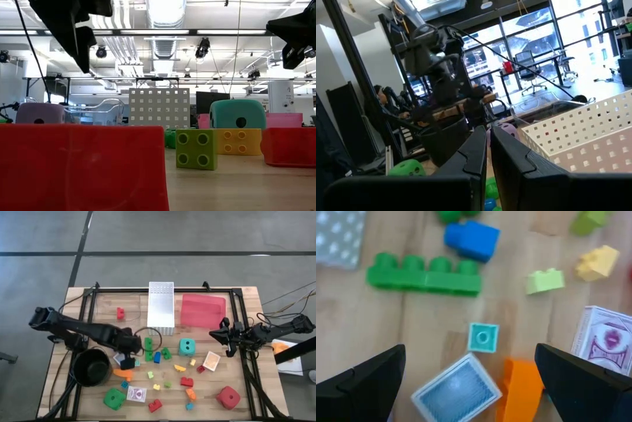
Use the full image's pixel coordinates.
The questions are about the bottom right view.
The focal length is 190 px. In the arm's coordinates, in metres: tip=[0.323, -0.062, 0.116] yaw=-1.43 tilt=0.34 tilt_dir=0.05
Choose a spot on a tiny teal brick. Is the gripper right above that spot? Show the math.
Tiny teal brick: pixel (482, 337)
Going straight down, the gripper lands at: (459, 332)
Error right in the image: about 0.025 m
Error up in the image: about -0.006 m
Image right, in the arm's axes = (cos(yaw), sin(yaw)) = (cos(-1.43), sin(-1.43)) = (0.140, -0.990)
Image up, in the arm's axes = (-sin(yaw), cos(yaw)) = (0.990, 0.140)
Move = error right * image right + error up * image up = 0.025 * (0.140, -0.990) + (-0.006) * (0.990, 0.140) = (-0.002, -0.026) m
New position = tip + move = (0.323, -0.062) + (-0.002, -0.026) = (0.321, -0.088) m
Length of the move = sqrt((-0.002)^2 + (-0.026)^2) = 0.026 m
Lined up (within 0.02 m)? 0.026 >= 0.02, so no
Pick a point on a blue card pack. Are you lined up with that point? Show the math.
Blue card pack: pixel (456, 390)
Going straight down, the gripper lands at: (459, 332)
Error right in the image: about -0.006 m
Error up in the image: about -0.067 m
Image right, in the arm's axes = (cos(yaw), sin(yaw)) = (cos(-1.43), sin(-1.43)) = (0.140, -0.990)
Image up, in the arm's axes = (-sin(yaw), cos(yaw)) = (0.990, 0.140)
Move = error right * image right + error up * image up = -0.006 * (0.140, -0.990) + (-0.067) * (0.990, 0.140) = (-0.067, -0.003) m
New position = tip + move = (0.323, -0.062) + (-0.067, -0.003) = (0.256, -0.065) m
Length of the move = sqrt((-0.067)^2 + (-0.003)^2) = 0.067 m
Lined up (within 0.02 m)? 0.067 >= 0.02, so no
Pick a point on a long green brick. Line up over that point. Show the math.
Long green brick: pixel (423, 275)
Going straight down, the gripper lands at: (459, 332)
Error right in the image: about -0.041 m
Error up in the image: about 0.064 m
Image right, in the arm's axes = (cos(yaw), sin(yaw)) = (cos(-1.43), sin(-1.43)) = (0.140, -0.990)
Image up, in the arm's axes = (-sin(yaw), cos(yaw)) = (0.990, 0.140)
Move = error right * image right + error up * image up = -0.041 * (0.140, -0.990) + 0.064 * (0.990, 0.140) = (0.058, 0.050) m
New position = tip + move = (0.323, -0.062) + (0.058, 0.050) = (0.381, -0.012) m
Length of the move = sqrt(0.058^2 + 0.050^2) = 0.077 m
Already lined up (within 0.02 m)? 0.077 >= 0.02, so no
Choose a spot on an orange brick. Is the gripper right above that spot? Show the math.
Orange brick: pixel (520, 384)
Going straight down, the gripper lands at: (459, 332)
Error right in the image: about 0.066 m
Error up in the image: about -0.056 m
Image right, in the arm's axes = (cos(yaw), sin(yaw)) = (cos(-1.43), sin(-1.43)) = (0.140, -0.990)
Image up, in the arm's axes = (-sin(yaw), cos(yaw)) = (0.990, 0.140)
Move = error right * image right + error up * image up = 0.066 * (0.140, -0.990) + (-0.056) * (0.990, 0.140) = (-0.046, -0.073) m
New position = tip + move = (0.323, -0.062) + (-0.046, -0.073) = (0.277, -0.135) m
Length of the move = sqrt((-0.046)^2 + (-0.073)^2) = 0.086 m
Lined up (within 0.02 m)? 0.086 >= 0.02, so no
